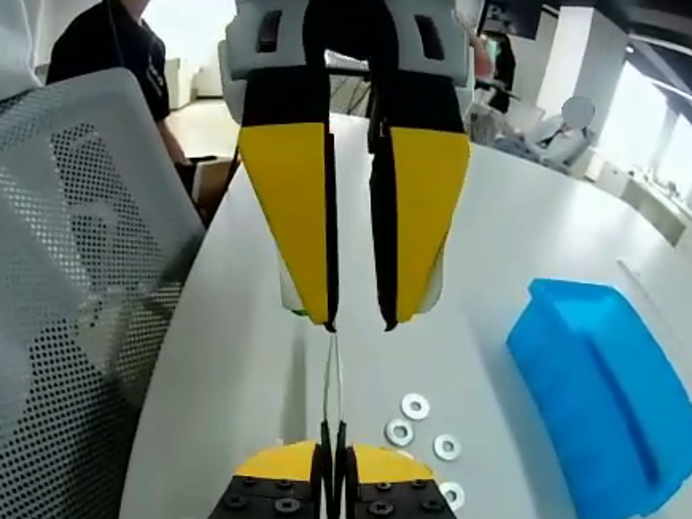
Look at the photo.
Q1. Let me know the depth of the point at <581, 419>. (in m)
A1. 0.140m

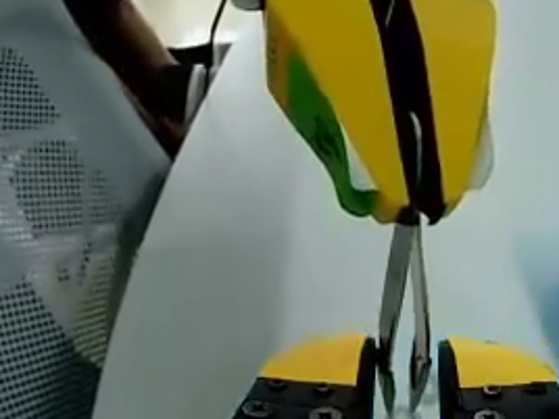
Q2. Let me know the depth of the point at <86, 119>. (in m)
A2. 0.263m

